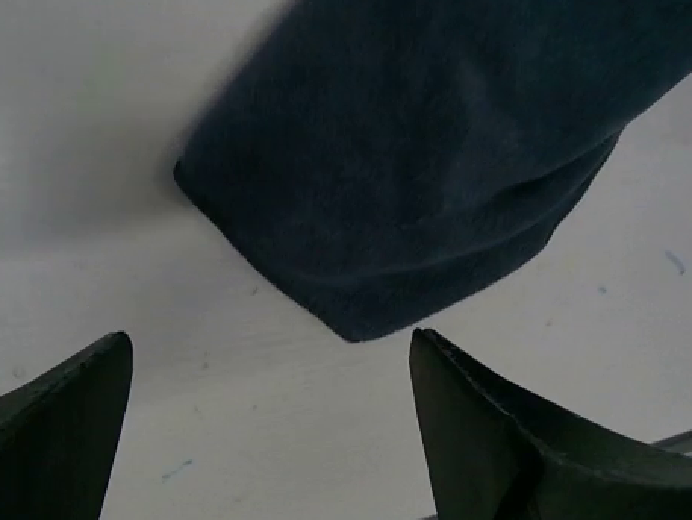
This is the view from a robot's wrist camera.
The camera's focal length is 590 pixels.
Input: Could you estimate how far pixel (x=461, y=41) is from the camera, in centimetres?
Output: It's roughly 19.4 cm from the lens.
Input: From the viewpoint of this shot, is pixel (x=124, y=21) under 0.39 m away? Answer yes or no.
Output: yes
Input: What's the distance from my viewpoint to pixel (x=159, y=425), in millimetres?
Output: Pixel (x=159, y=425) sits about 228 mm away.
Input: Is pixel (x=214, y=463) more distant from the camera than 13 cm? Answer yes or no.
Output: yes
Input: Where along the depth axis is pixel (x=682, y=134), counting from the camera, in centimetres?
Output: I'd estimate 26.4 cm.
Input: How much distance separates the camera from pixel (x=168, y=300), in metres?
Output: Roughly 0.204 m from the viewpoint.
